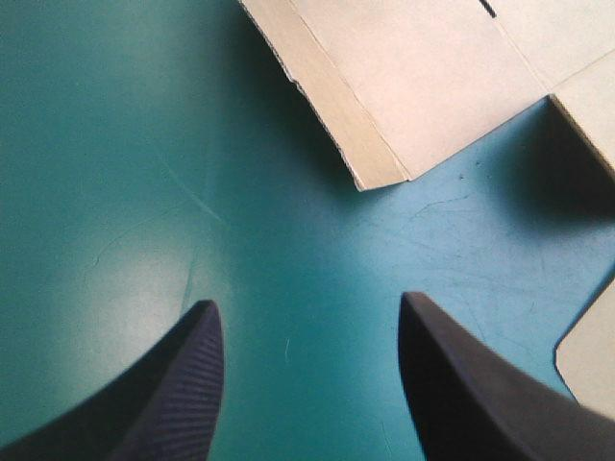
Prompt: Give me the depth of pixel x=188, y=131.
Response: ~32.2 centimetres

Prompt: Depth to pixel x=500, y=75, please.
Response: ~30.9 centimetres

Prompt: Which one is more distant from the lens: pixel x=345, y=134 or pixel x=403, y=23?
Response: pixel x=403, y=23

Prompt: Estimate how far from the lens pixel x=491, y=409 is.
Response: ~6.9 centimetres

